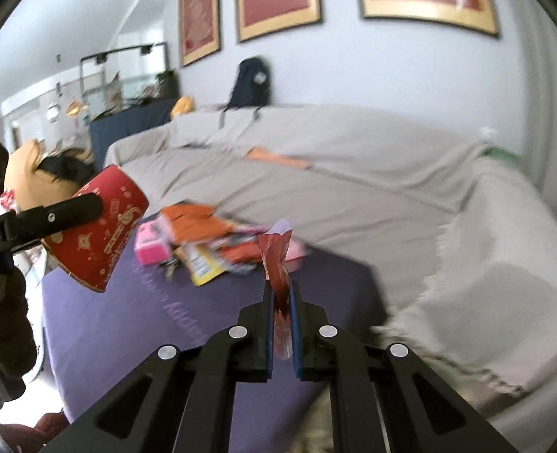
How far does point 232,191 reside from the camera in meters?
0.804

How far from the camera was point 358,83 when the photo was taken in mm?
941

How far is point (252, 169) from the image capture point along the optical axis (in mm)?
1034

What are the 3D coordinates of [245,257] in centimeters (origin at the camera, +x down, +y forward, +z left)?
(5.2, 38.7, 5.7)

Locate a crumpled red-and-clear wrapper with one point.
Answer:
(277, 262)

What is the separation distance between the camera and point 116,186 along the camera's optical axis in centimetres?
13.2

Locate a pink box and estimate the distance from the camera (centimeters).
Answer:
(152, 246), 40.6 centimeters

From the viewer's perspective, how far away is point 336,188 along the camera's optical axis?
0.789 m

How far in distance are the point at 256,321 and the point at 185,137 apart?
6.559ft

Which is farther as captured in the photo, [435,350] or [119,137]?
[119,137]

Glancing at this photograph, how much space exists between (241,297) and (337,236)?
0.979 feet

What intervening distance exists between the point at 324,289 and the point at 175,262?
275 mm

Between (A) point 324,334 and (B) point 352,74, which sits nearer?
(A) point 324,334

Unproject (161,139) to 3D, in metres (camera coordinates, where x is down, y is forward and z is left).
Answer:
(-0.786, 1.780, 1.057)

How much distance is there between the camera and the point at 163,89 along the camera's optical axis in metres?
1.884

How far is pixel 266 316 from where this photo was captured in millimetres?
87

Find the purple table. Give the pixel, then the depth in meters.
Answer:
(138, 337), 0.267 meters

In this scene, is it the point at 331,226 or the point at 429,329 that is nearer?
the point at 429,329

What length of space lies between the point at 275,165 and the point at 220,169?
0.298m

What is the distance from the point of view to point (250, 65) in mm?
1189

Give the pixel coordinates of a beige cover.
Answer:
(353,174)
